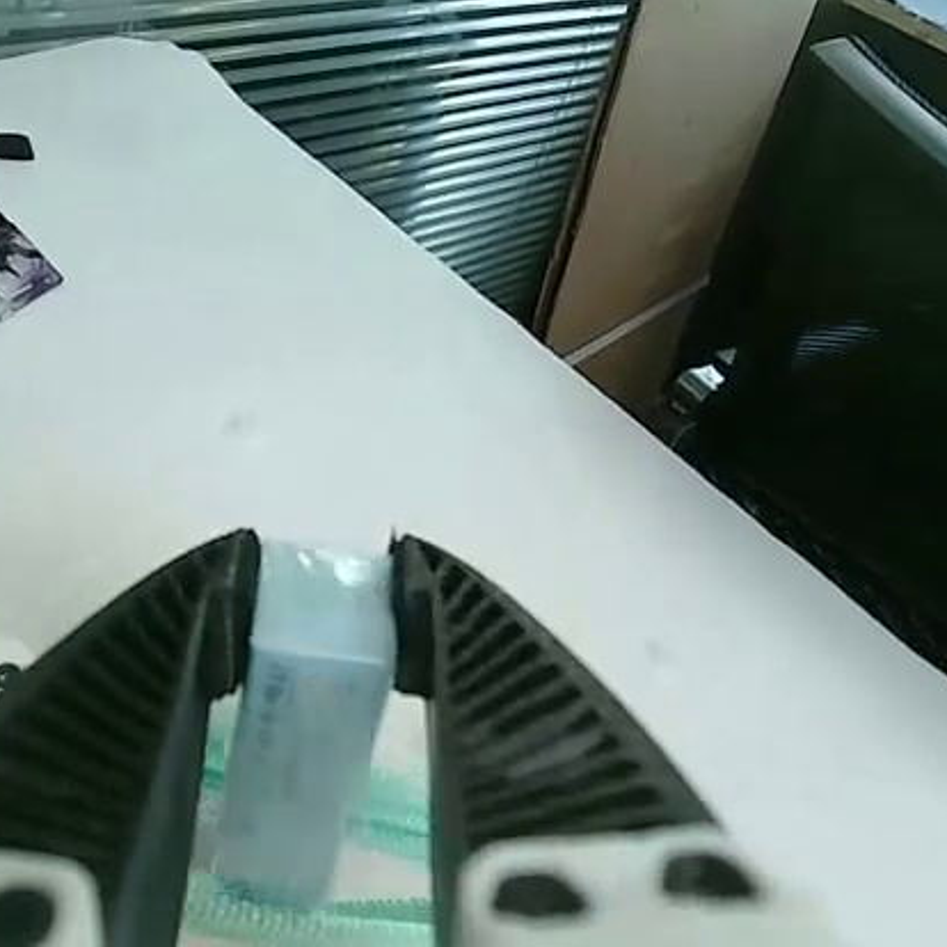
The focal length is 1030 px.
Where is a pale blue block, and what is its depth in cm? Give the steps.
Pixel: (300, 707)
Edges: (239, 713), (374, 736)
Size in the image = √((374 - 239)² + (736 - 713)²) = 137 px
Real size ≈ 1.8 cm
Depth = focal length × real size / size in the image = 1030 × 1.8 / 137 = 13.5 cm
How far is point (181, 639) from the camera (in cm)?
11.1
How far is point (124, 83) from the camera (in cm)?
73.3
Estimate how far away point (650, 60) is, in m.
1.11
